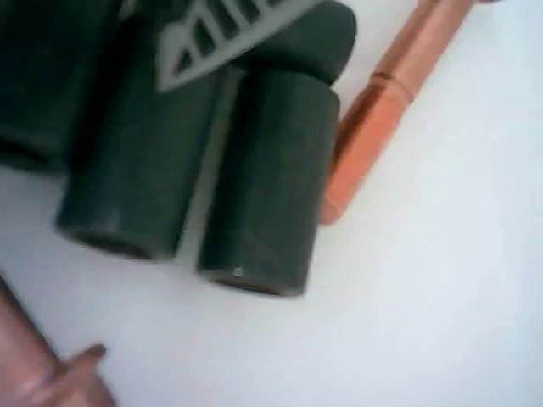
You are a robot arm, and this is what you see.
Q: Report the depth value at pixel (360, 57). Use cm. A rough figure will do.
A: Around 13 centimetres.
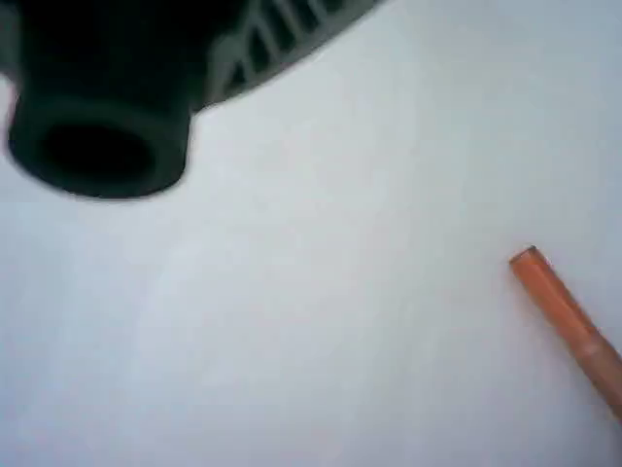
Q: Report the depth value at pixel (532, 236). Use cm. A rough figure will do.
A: Around 25 centimetres.
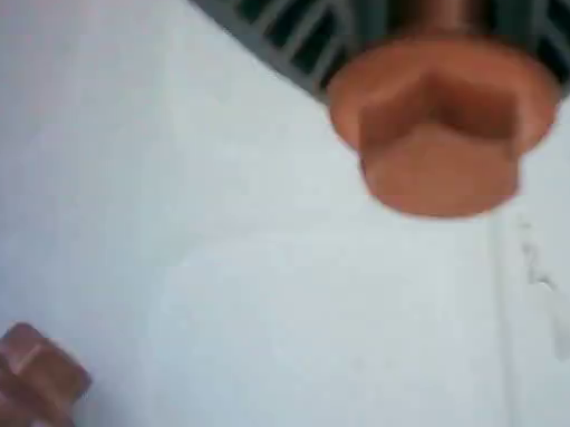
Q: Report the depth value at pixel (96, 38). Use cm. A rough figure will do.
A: Around 17 centimetres.
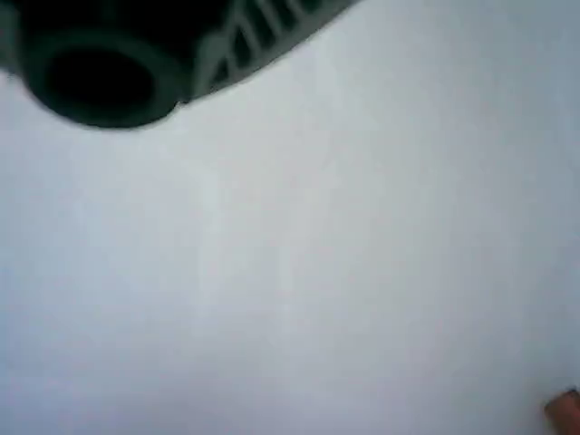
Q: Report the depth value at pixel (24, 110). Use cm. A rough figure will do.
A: Around 20 centimetres.
